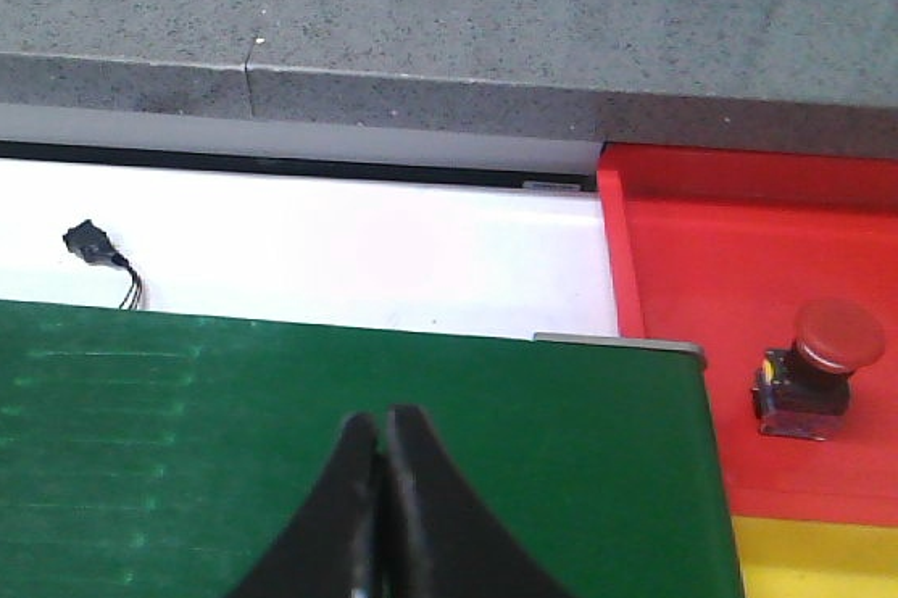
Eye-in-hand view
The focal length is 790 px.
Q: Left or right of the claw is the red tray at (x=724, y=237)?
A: Right
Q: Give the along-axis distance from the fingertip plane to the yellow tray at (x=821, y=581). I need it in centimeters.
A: 18.2 centimeters
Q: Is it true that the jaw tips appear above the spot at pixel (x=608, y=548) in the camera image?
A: Yes
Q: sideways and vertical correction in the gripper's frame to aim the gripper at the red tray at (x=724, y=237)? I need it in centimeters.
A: Right 21.5 centimeters, down 9.2 centimeters
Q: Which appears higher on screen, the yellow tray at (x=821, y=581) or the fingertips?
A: The fingertips
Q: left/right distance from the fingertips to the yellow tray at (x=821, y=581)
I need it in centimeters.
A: Right 19.7 centimeters
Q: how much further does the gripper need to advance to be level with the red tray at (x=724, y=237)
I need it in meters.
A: 0.367 meters
